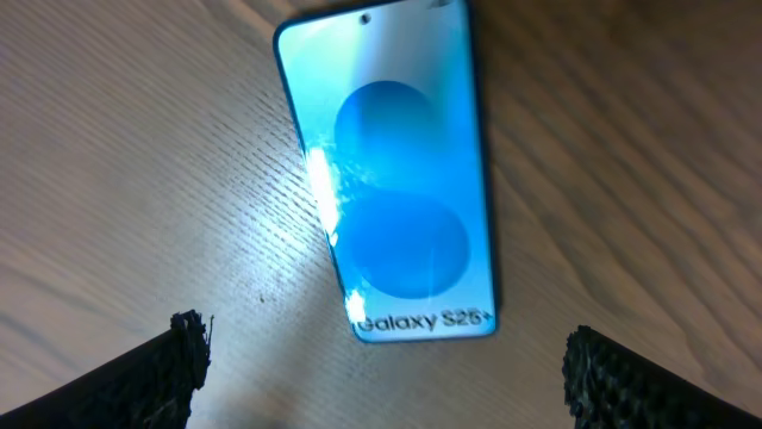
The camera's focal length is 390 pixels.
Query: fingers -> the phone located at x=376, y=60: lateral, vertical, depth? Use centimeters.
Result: 0.2 left, 6.0 up, 8.8 forward
